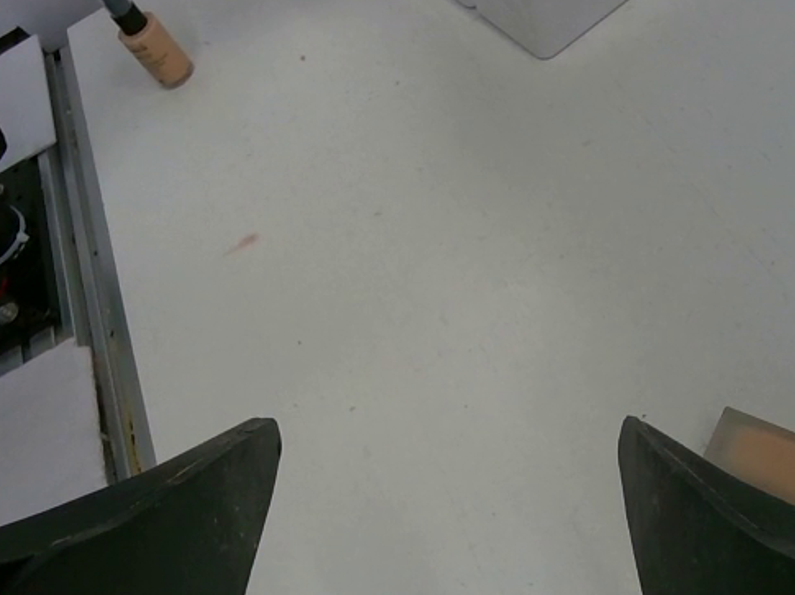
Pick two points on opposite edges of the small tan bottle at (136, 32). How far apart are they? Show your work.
Physical span ≈ 3.5 cm
Edge pixels: (124, 44), (155, 17)
Apparent span = √((155 - 124)² + (44 - 17)²) = 41 px
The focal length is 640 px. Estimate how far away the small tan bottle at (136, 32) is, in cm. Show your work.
Distance = focal length · physical span / apparent span = 640 · 3.5 / 41 = 54.6 cm
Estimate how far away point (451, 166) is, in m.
0.452
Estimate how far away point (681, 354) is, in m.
0.352
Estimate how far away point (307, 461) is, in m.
0.387
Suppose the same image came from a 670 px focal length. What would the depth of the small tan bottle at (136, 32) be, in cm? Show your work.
Distance = focal length · physical span / apparent span = 670 · 3.5 / 41 = 57.2 cm
